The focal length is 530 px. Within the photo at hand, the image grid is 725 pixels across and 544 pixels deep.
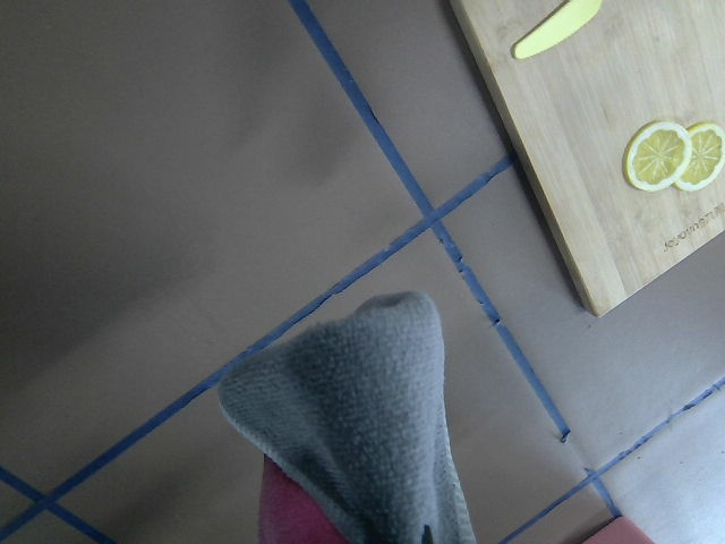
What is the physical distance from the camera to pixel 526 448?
0.564 metres

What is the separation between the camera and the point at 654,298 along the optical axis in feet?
1.744

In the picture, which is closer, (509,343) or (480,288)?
(480,288)

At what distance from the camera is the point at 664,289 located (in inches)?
20.89

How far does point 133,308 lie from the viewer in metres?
0.396

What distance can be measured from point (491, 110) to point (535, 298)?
0.595 feet

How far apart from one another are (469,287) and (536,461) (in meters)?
0.240

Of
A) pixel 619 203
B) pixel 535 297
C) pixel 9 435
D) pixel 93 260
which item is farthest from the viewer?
pixel 535 297

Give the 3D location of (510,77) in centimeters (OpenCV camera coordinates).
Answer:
(10.9, -14.6, 39.0)

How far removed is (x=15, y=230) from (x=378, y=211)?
0.841ft

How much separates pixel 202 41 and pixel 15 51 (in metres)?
0.111

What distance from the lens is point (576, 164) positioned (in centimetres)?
43.3

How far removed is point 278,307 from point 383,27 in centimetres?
22.4

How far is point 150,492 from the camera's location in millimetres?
459

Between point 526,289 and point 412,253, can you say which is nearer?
point 412,253

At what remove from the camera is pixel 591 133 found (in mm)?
425

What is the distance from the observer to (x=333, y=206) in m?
0.408

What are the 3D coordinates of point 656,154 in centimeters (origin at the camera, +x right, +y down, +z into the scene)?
(24.8, -10.2, 44.4)

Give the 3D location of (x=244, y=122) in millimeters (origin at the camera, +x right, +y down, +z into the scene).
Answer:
(-83, -106, 368)

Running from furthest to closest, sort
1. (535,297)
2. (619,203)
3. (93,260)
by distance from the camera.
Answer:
(535,297)
(619,203)
(93,260)

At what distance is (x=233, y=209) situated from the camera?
1.274 feet

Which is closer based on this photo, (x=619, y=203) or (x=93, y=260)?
(x=93, y=260)

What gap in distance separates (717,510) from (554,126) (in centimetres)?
62.1
